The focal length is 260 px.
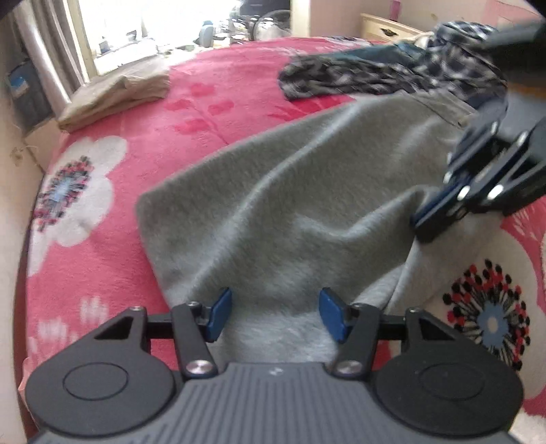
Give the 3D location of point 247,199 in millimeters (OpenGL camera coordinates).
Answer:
(-20, 26, -195)

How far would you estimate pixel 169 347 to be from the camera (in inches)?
6.10

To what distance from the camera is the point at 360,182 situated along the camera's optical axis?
21.5 cm

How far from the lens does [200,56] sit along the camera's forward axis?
1.749 ft

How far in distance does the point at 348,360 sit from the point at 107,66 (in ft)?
7.324

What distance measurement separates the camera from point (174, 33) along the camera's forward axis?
187.2 centimetres

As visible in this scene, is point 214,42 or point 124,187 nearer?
point 124,187

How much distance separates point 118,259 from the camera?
7.80 inches

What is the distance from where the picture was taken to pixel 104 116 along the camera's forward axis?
14.42 inches

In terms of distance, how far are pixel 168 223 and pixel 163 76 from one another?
0.374 metres

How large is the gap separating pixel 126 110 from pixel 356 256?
45.8cm

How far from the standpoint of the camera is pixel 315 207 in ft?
0.647

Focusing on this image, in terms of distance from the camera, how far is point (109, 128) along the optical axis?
34.1cm

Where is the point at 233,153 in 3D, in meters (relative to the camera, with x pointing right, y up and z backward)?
(-0.036, 0.071, -0.217)

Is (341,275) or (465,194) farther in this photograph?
(341,275)

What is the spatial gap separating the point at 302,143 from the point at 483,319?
0.236 m

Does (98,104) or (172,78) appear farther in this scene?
(172,78)

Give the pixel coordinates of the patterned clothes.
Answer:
(375, 77)

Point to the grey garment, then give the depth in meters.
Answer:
(273, 204), 0.191 meters
